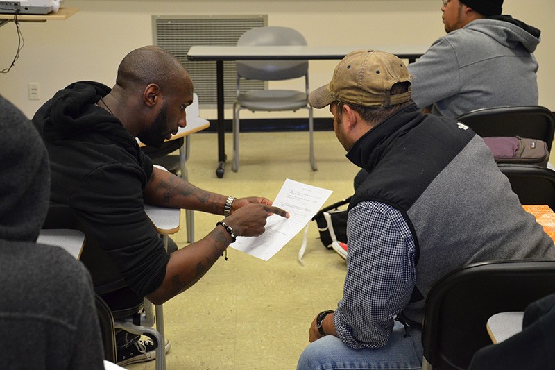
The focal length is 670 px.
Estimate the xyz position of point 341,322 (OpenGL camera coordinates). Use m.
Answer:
(0.15, -0.32, -1.58)

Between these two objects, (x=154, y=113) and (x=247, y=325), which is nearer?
(x=154, y=113)

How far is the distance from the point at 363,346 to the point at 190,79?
905mm

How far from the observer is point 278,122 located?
18.0ft

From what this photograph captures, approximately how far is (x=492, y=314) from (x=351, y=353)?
35 centimetres

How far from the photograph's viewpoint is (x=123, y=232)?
167 cm

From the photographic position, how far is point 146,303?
2006mm

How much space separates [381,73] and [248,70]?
3120 mm

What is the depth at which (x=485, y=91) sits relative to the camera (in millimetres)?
2787

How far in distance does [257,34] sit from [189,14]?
0.84m

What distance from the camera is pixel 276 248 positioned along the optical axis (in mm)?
1878

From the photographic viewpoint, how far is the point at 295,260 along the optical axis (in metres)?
3.21

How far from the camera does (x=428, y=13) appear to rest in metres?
5.34

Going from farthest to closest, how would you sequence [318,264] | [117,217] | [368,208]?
[318,264]
[117,217]
[368,208]

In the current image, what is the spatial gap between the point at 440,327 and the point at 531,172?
33.5 inches

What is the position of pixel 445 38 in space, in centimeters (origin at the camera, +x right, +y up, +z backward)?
(70, 61, -279)

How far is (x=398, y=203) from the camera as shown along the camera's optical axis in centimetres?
138

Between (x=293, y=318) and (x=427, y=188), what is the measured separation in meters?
1.43

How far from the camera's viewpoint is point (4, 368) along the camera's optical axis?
0.69 meters

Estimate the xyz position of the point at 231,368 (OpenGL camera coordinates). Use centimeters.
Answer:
(-16, -65, -236)

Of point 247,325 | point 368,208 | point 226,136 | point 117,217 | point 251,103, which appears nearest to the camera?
point 368,208

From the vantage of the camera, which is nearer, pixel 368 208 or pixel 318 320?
pixel 368 208
